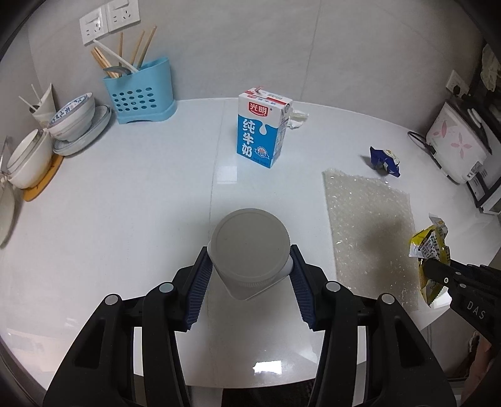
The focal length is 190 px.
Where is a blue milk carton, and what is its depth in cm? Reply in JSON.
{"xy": [263, 112], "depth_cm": 22.9}
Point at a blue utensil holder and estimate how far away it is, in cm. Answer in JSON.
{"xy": [141, 95], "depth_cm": 30.7}
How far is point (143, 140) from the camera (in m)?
0.331
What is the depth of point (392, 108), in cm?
41.1
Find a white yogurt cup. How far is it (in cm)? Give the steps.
Position in the image: (249, 245)
Edges: (216, 270), (285, 229)
Apparent span = √((285 − 216)² + (270 − 229)²) = 80 px
Real span ≈ 3.6 cm
Distance from the camera = focal length × real span / apparent span = 190 × 3.6 / 80 = 8.6 cm
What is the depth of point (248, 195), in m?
0.270
